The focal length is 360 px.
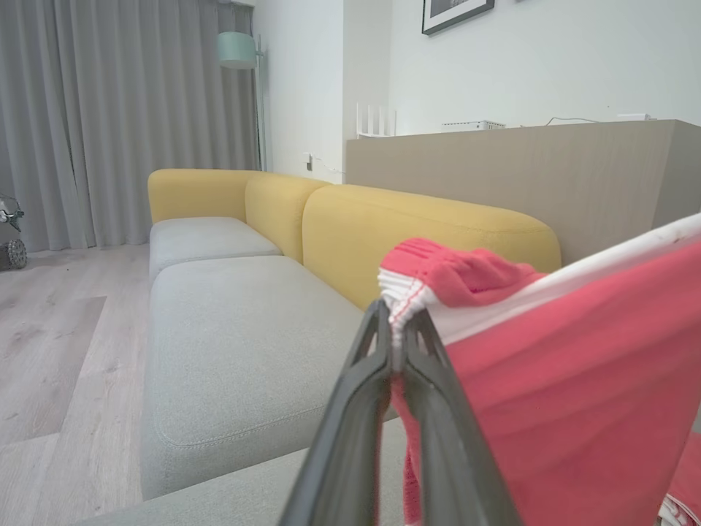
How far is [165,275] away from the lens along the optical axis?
139.9 centimetres

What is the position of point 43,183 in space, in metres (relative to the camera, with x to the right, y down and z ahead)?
(-2.396, -0.625, 3.018)

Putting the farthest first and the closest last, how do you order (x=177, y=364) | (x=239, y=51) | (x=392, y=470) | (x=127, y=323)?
(x=239, y=51) > (x=127, y=323) > (x=177, y=364) > (x=392, y=470)

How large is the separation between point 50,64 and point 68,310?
2.12 metres

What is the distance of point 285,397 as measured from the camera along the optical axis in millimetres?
665

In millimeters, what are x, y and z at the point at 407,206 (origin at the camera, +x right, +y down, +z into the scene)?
(164, -161, 1011)

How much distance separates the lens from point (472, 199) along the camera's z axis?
3.649 ft

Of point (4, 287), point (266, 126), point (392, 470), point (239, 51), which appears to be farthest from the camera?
point (266, 126)

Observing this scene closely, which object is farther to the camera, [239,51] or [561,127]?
[239,51]

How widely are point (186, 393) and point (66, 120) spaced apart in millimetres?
3334

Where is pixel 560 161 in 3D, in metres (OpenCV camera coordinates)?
(0.514, -0.251, 0.826)

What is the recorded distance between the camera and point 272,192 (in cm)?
207.4

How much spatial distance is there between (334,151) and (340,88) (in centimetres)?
32.0

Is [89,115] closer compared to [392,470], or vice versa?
[392,470]

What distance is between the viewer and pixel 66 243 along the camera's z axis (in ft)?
10.46

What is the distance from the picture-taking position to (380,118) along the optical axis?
1.95 meters

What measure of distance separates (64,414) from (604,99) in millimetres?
1881

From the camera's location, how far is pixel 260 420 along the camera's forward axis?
62.4cm

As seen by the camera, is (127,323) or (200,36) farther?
(200,36)

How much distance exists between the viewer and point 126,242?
3386 mm

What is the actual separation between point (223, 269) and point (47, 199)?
102.63 inches

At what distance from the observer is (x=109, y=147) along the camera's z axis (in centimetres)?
318.1

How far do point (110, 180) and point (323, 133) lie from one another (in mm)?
2159
